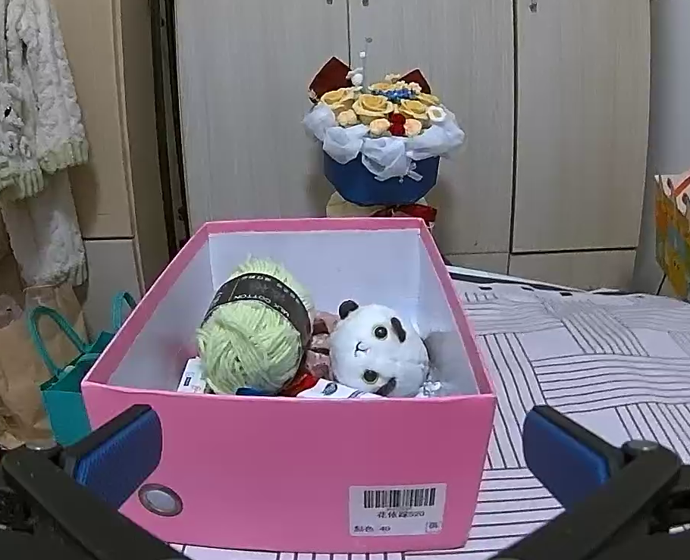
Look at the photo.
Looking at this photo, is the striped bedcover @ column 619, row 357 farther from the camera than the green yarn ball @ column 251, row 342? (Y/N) Y
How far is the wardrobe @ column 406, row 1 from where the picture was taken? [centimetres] 104.9cm, roughly.
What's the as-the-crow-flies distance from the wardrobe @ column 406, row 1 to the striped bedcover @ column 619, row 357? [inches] ~33.9in
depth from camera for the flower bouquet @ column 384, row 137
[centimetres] Looks like 87.7cm.
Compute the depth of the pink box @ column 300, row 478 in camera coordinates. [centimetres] Maybe 27.0cm.
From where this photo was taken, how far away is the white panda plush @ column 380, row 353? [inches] About 15.4in from the camera.
